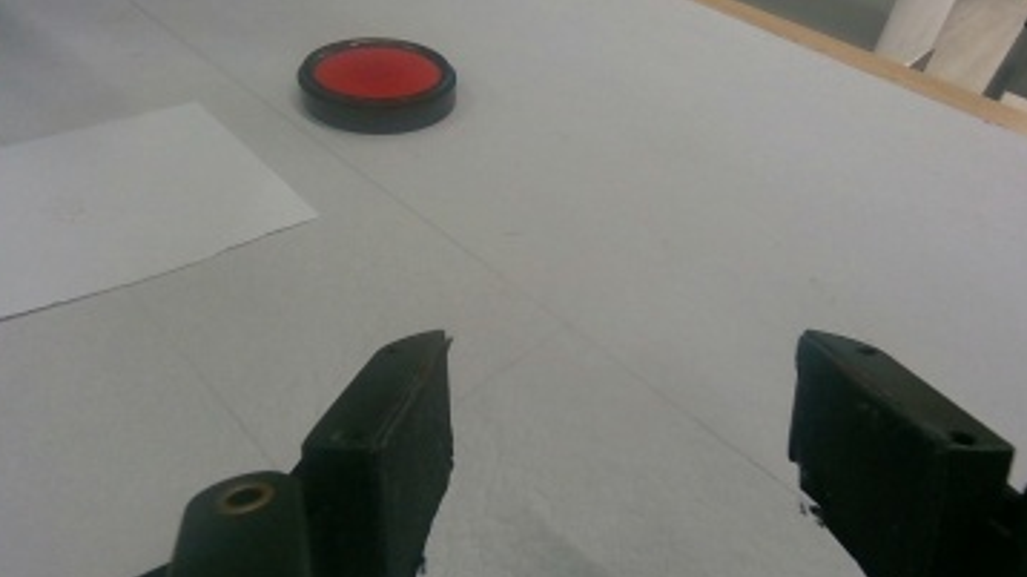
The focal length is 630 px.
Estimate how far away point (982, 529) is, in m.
0.068
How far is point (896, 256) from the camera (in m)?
0.245
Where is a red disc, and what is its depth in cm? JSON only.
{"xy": [380, 73], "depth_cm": 27.8}
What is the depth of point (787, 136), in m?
0.304
